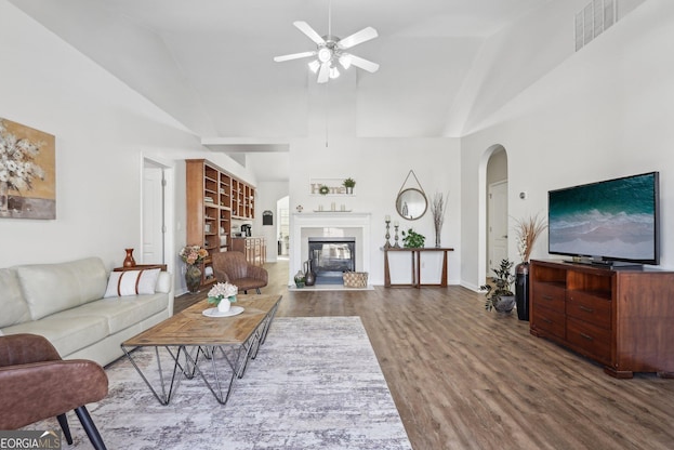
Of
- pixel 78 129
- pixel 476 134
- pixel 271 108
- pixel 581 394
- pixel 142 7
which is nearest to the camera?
pixel 581 394

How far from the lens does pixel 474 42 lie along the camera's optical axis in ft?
17.2

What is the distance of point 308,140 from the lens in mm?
6239

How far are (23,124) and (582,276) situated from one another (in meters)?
5.09

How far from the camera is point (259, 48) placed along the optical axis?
17.1ft

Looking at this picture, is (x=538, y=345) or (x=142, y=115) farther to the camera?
(x=142, y=115)

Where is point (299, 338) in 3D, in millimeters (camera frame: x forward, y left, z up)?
(3282, 382, -1141)

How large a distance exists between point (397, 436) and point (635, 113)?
3.25 meters

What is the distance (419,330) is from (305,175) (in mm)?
3743

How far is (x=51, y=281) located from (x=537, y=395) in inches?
148

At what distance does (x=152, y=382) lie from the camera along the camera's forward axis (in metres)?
2.36

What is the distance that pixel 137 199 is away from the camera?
432 centimetres

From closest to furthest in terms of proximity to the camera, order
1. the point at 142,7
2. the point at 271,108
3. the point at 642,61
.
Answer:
the point at 642,61, the point at 142,7, the point at 271,108

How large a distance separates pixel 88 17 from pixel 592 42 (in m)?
5.29

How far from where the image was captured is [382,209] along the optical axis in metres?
6.22

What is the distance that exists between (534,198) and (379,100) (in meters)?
3.58

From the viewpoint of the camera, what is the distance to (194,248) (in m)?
5.40

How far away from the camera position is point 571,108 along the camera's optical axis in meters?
3.51

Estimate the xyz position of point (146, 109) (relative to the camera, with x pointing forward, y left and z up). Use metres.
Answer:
(4.49, 2.64, 1.60)

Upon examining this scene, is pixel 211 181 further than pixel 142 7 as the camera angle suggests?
Yes

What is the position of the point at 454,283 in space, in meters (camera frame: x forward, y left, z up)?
(6.14, -2.24, -1.12)

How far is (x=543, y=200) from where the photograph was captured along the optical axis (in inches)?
156

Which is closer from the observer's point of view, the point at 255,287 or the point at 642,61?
the point at 642,61
